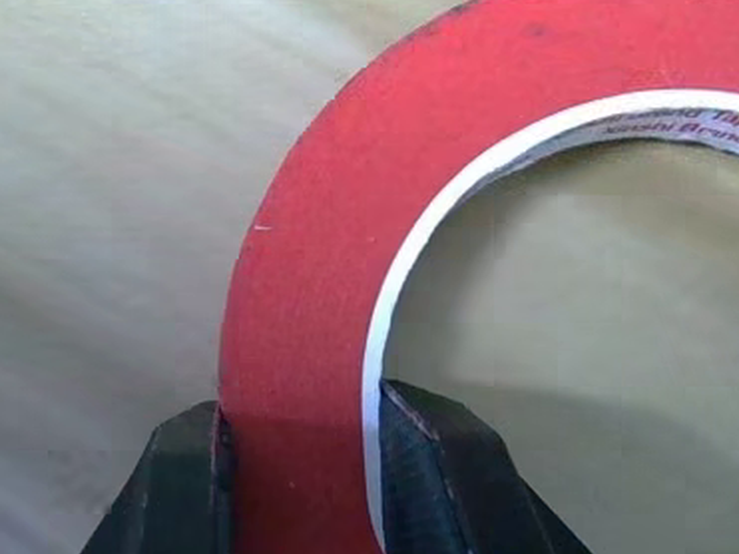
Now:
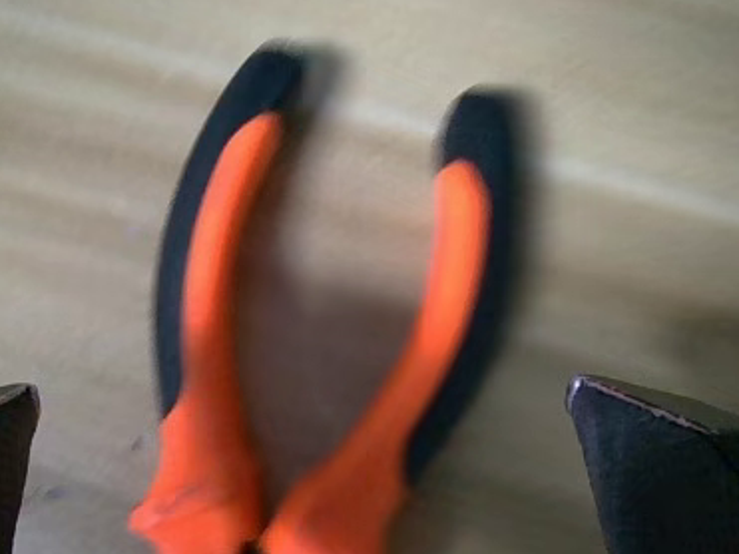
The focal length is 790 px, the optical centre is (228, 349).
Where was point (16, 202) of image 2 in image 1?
out of view
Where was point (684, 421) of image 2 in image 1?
on the gripper
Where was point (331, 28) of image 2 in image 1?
out of view
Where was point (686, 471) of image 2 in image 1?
on the gripper
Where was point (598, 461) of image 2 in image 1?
on the gripper
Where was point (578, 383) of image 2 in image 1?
on the gripper
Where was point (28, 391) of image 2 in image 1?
on the gripper
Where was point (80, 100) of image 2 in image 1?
out of view
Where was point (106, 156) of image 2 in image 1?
out of view
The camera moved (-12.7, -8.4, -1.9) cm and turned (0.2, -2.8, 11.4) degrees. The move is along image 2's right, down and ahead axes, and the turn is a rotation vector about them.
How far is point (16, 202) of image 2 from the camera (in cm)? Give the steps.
In image 1: out of view, so can't triangulate
Estimated depth ≈ 15.4 cm
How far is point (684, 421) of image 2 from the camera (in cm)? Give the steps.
In image 1: it moves with the camera, so can't triangulate
Estimated depth ≈ 7.8 cm
